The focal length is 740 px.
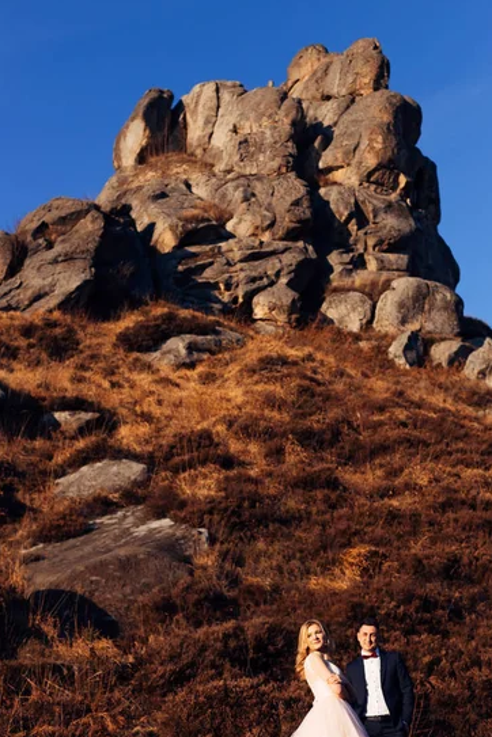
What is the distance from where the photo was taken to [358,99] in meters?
41.5

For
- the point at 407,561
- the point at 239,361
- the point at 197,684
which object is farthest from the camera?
the point at 239,361

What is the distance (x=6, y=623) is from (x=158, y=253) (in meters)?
26.0

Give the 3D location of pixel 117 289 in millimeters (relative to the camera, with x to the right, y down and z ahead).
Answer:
(-5214, -3202, 30192)

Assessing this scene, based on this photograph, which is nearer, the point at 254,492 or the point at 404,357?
the point at 254,492

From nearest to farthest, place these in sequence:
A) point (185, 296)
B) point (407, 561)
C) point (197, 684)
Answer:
point (197, 684) < point (407, 561) < point (185, 296)

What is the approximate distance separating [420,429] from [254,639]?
12.1 m

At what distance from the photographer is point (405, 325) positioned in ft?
103

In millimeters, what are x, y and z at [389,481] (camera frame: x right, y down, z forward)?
(3196, 2513, 16593)

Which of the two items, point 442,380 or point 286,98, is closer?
point 442,380

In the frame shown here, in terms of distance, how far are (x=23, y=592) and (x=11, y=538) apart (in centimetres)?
257

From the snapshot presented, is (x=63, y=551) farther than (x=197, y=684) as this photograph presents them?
Yes

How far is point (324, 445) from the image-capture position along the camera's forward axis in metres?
18.7

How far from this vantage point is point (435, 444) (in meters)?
19.2

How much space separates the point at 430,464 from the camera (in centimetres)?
1762

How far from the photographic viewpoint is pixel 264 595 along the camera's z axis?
11190 mm

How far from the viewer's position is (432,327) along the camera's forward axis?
104 feet

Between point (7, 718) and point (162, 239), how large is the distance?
94.3 ft

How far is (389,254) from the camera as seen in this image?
35.3 metres

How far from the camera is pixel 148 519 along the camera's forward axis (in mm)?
13989

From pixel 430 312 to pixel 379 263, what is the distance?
159 inches

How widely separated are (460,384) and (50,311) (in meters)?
15.3

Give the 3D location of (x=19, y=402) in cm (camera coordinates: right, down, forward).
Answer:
(-593, 89, 1953)
